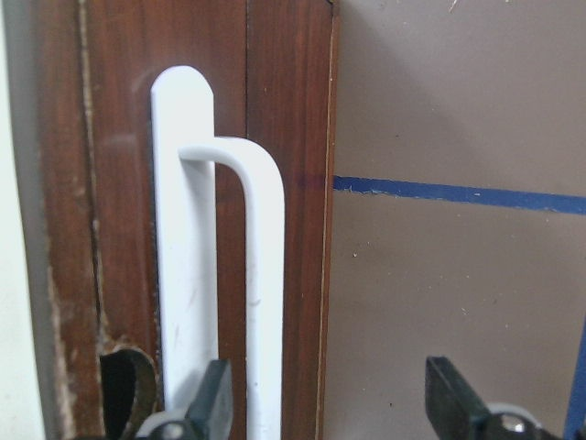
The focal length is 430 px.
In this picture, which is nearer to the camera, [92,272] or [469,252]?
[92,272]

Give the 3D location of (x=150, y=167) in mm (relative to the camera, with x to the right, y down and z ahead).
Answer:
(-43, -16, 127)

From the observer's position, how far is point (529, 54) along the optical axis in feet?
0.76

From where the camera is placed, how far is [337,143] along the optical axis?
28.3 centimetres

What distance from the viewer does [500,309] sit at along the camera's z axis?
0.844ft

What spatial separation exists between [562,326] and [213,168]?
221mm

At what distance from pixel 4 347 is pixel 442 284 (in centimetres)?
23.5

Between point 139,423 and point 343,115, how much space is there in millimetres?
211

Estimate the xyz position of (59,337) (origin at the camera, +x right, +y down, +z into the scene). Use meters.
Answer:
(-0.058, 0.028, 0.104)

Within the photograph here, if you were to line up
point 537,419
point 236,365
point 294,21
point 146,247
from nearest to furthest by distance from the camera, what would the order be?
point 146,247 → point 236,365 → point 294,21 → point 537,419

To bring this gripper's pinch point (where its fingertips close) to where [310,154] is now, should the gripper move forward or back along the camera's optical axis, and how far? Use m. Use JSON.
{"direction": "forward", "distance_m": 0.086}

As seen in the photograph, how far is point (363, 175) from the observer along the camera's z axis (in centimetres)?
27.9

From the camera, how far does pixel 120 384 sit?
13.2 cm

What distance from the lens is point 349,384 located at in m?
0.31

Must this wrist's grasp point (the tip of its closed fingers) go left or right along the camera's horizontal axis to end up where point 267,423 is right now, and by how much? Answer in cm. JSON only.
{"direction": "left", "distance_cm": 2.1}

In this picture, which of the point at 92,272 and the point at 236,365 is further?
the point at 236,365

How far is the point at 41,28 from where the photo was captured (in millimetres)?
94

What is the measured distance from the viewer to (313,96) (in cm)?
24.1

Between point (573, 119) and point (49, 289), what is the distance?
0.25 metres

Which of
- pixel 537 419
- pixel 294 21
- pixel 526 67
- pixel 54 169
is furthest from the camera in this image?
pixel 537 419

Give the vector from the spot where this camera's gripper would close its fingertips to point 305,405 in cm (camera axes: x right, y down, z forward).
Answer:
(-0.5, 6.4, 12.1)

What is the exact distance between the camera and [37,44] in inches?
3.68

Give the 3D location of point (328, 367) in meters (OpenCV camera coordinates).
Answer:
(0.025, 0.107, 0.313)

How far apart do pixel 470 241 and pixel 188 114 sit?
7.62 inches

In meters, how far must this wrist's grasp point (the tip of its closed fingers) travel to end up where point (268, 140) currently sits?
0.10

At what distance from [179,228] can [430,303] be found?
193mm

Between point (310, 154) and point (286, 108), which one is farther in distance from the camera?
point (310, 154)
